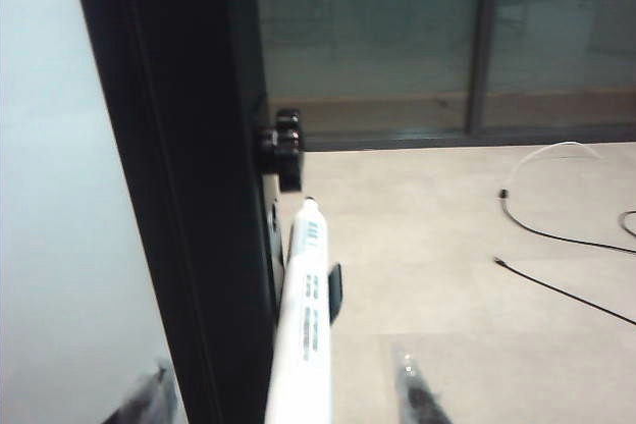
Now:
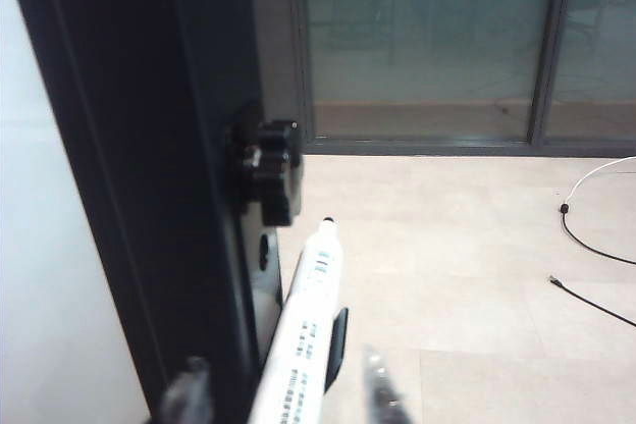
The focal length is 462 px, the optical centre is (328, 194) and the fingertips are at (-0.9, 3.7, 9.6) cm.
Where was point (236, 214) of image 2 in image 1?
[260, 183]
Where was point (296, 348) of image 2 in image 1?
[305, 291]
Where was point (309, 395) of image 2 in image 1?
[320, 325]
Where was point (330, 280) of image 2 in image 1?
[321, 244]
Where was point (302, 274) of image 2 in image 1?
[298, 239]
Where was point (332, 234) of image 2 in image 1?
[316, 209]
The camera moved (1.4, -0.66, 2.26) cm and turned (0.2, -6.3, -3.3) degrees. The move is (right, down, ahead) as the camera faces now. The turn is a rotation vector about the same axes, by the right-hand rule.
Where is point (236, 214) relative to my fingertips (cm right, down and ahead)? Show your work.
Same point in image 1: (260, 183)
Lens distortion: small
Without the rotation = (260, 183) rotated by (-0.2, 6.3, 3.3) degrees = (312, 182)
Disparity in x = 312 - 236 = 76 px
Pixels from centre = 312 - 328 = -16 px
Depth = (focal length * move right - pixels from centre * move ahead) / disparity = (462 * 1.4 - (-16) * 2.26) / 76 = (646.8 - (-36.16)) / 76 = 682.96 / 76 = 9.0 cm
Right of the camera = (x - centre x) * depth / focal length = (236 - 328) * 9.0 / 462 = -1.8 cm
Down from the camera = (y - centre y) * depth / focal length = (214 - 194) * 9.0 / 462 = 0.4 cm
Offset = (right, down, depth) - fingertips = (-1.8, 0.4, 9.0) - (-0.9, 3.7, 9.6) = (-0.9, -3.3, -0.6) cm
Between the fingers? no
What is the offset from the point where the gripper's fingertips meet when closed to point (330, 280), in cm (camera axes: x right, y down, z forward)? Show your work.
Same point in image 1: (321, 244)
Lens distortion: small
Without the rotation = (321, 244) rotated by (-0.2, 6.3, 3.3) degrees = (369, 247)
Disparity in x = 369 - 330 = 39 px
Pixels from centre = 369 - 328 = 41 px
Depth = (focal length * move right - pixels from centre * move ahead) / disparity = (462 * 1.4 - 41 * 2.26) / 39 = (646.8 - 92.66) / 39 = 554.14 / 39 = 14.2 cm
Right of the camera = (x - centre x) * depth / focal length = (330 - 328) * 14.2 / 462 = 0.1 cm
Down from the camera = (y - centre y) * depth / focal length = (280 - 194) * 14.2 / 462 = 2.6 cm
Offset = (right, down, depth) - fingertips = (0.1, 2.6, 14.2) - (-0.9, 3.7, 9.6) = (1.0, -1.1, 4.6) cm
Between the fingers? no
